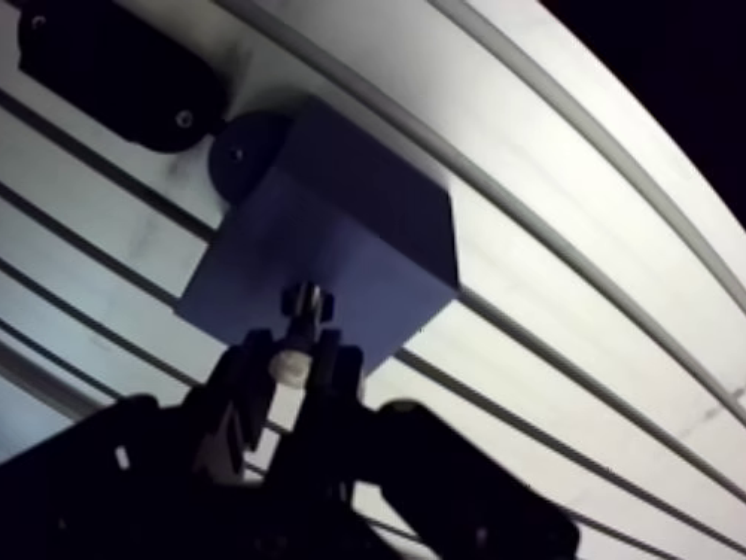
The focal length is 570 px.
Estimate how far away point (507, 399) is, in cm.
32.2
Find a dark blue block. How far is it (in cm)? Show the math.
Location: (338, 224)
Edges: (243, 203), (419, 328)
Size in the image = √((419 - 243)² + (328 - 203)²) = 216 px
Physical size ≈ 7.3 cm
Depth = focal length · physical size / size in the image = 570 · 7.3 / 216 = 19.3 cm
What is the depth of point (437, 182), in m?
0.243
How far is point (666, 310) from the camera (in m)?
0.282
